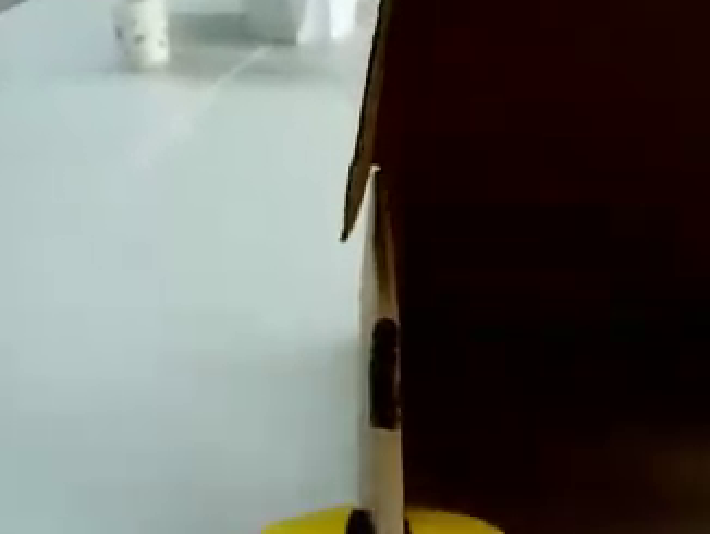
**What distance is the small white cup near (138, 25) from the camera at? Measure in millimetres. Tell me briefly.**
Approximately 403 millimetres.

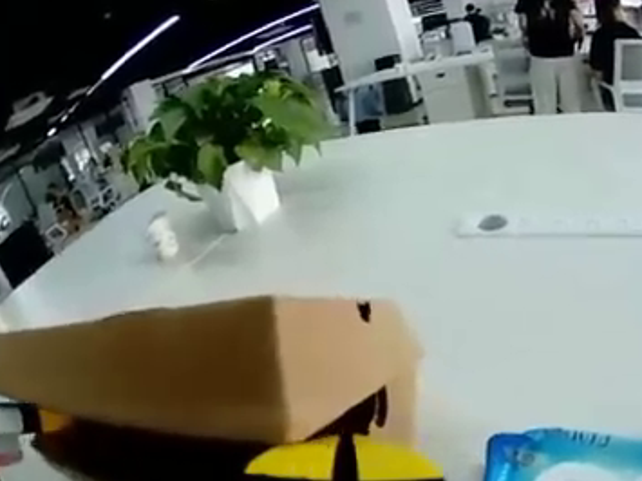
**What distance is pixel (259, 44) from the camera at? Measure in millimetres. Tell me briefly.**
Approximately 5699 millimetres.

